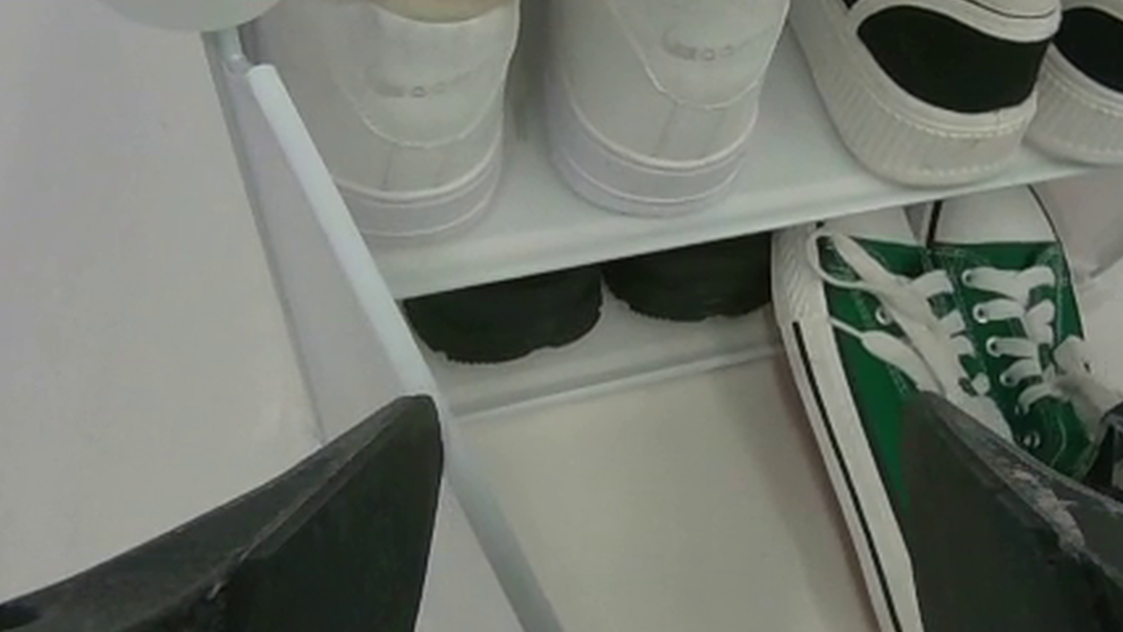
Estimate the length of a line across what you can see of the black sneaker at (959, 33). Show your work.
Physical size ≈ 9.0 cm
Endpoints: (804, 45), (1055, 27)
Size in the image = √((1055 - 804)² + (45 - 27)²) = 252 px
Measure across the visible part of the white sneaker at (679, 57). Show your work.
Physical size ≈ 6.9 cm
Endpoints: (552, 57), (770, 57)
Size in the image = 770 - 552 = 218 px
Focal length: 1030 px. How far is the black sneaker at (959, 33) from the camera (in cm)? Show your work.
Distance from the camera = focal length · physical size / size in the image = 1030 · 9.0 / 252 = 36.8 cm
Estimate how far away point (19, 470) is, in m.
0.42
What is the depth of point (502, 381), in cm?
48.7
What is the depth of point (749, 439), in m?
0.50
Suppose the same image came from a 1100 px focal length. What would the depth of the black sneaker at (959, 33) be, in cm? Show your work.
Distance from the camera = focal length · physical size / size in the image = 1100 · 9.0 / 252 = 39.3 cm
